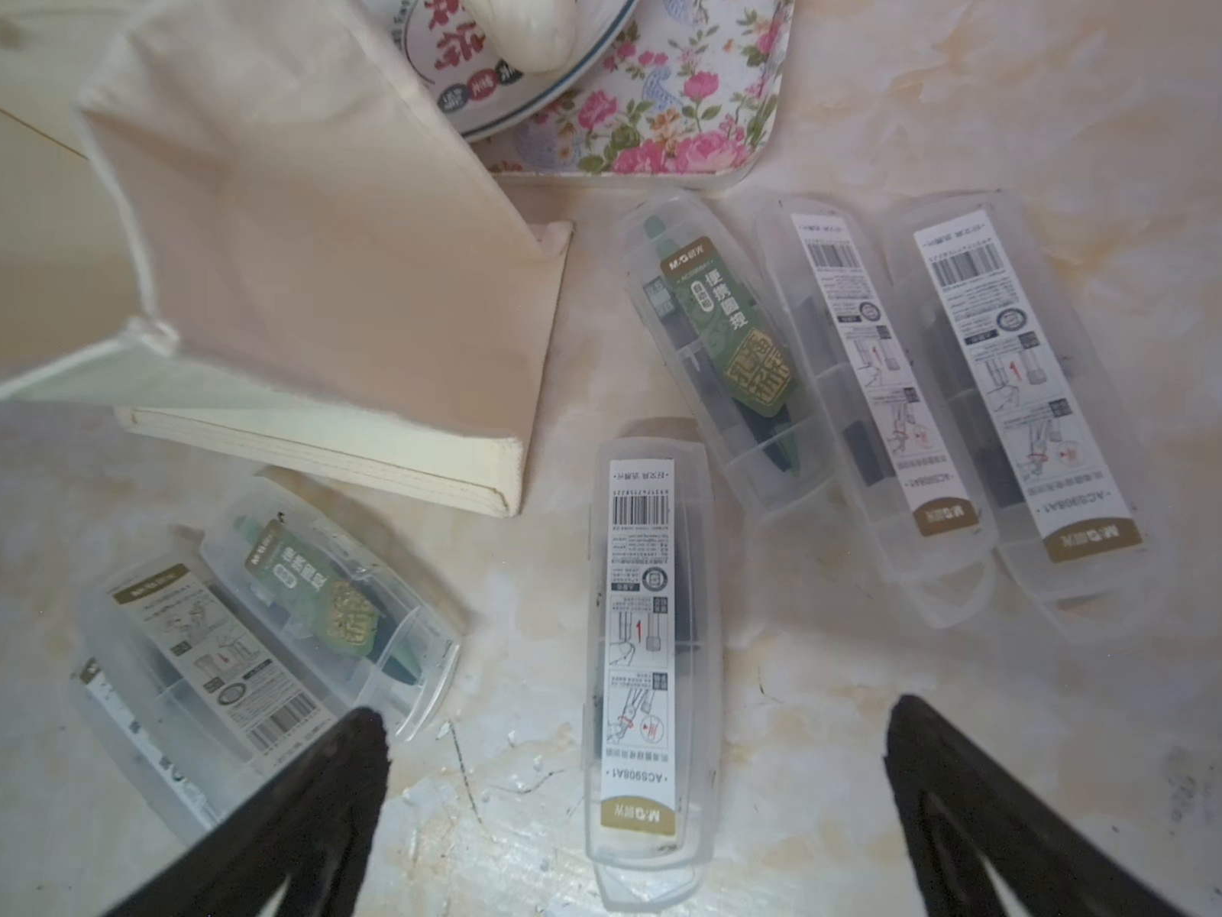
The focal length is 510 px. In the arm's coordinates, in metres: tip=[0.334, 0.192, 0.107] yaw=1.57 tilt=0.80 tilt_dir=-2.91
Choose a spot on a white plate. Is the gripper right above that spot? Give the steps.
White plate: pixel (484, 97)
Spot straight below the gripper: (696, 683)
Error right in the image ~ -0.097 m
Error up in the image ~ 0.249 m
Image right, in the arm's axes = (cos(yaw), sin(yaw)) = (cos(1.57), sin(1.57)) = (0.001, 1.000)
Image up, in the arm's axes = (-sin(yaw), cos(yaw)) = (-1.000, 0.001)
Move = error right * image right + error up * image up = -0.097 * (0.001, 1.000) + 0.249 * (-1.000, 0.001) = (-0.249, -0.097) m
New position = tip + move = (0.334, 0.192) + (-0.249, -0.097) = (0.085, 0.095) m
Length of the move = sqrt((-0.249)**2 + (-0.097)**2) = 0.267 m
Lined up (within 0.02 m)? 0.267 >= 0.02, so no
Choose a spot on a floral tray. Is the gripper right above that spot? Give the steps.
Floral tray: pixel (673, 106)
Spot straight below the gripper: (696, 683)
Error right in the image ~ -0.003 m
Error up in the image ~ 0.229 m
Image right, in the arm's axes = (cos(yaw), sin(yaw)) = (cos(1.57), sin(1.57)) = (0.001, 1.000)
Image up, in the arm's axes = (-sin(yaw), cos(yaw)) = (-1.000, 0.001)
Move = error right * image right + error up * image up = -0.003 * (0.001, 1.000) + 0.229 * (-1.000, 0.001) = (-0.229, -0.003) m
New position = tip + move = (0.334, 0.192) + (-0.229, -0.003) = (0.105, 0.189) m
Length of the move = sqrt((-0.229)**2 + (-0.003)**2) = 0.229 m
Lined up (within 0.02 m)? 0.229 >= 0.02, so no
